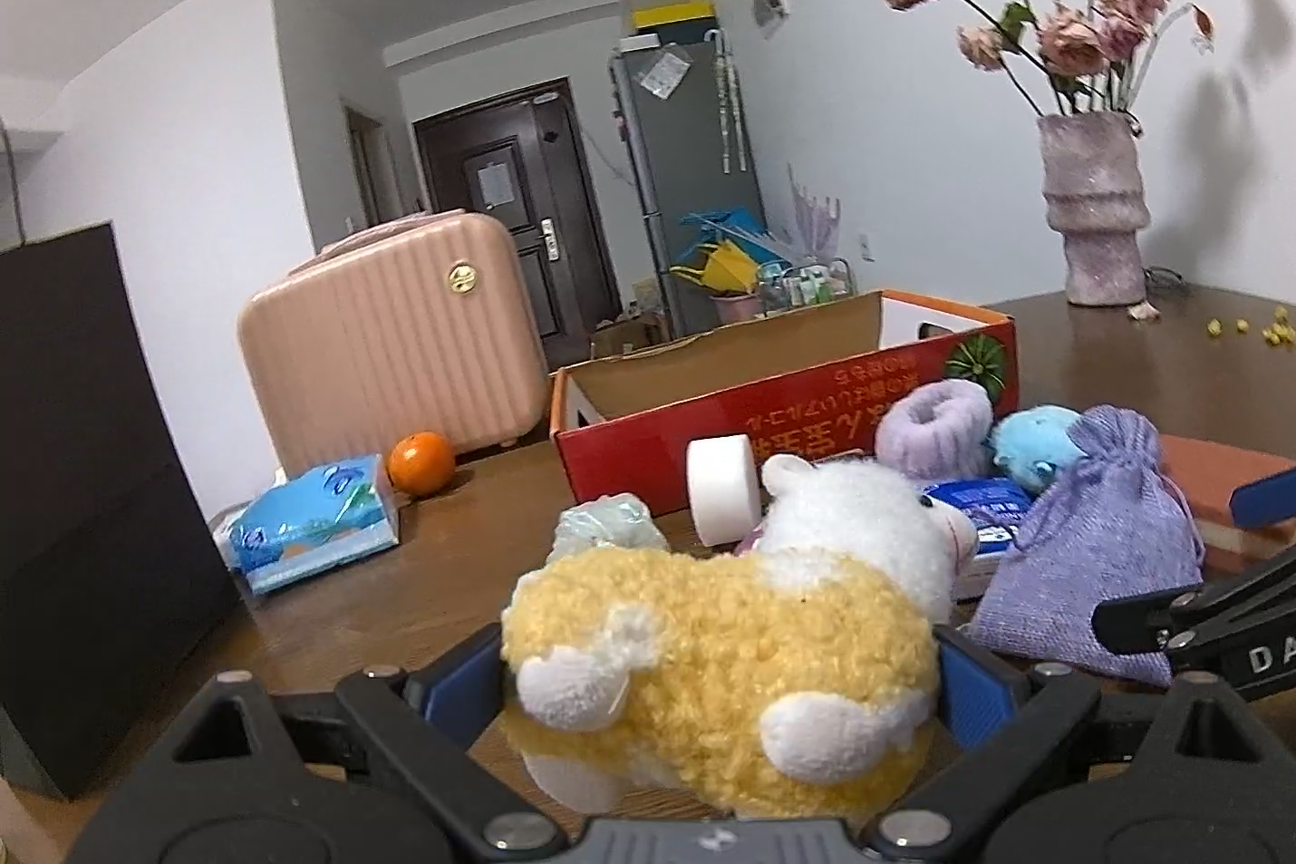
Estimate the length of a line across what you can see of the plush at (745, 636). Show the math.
Physical span ~ 8.4 cm
Edges: (503, 628), (935, 643)
Span in the image = sqrt((935 - 503)**2 + (643 - 628)**2) = 432 px
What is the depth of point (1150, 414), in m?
0.410
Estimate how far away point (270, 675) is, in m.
0.329
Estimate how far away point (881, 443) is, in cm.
35.4
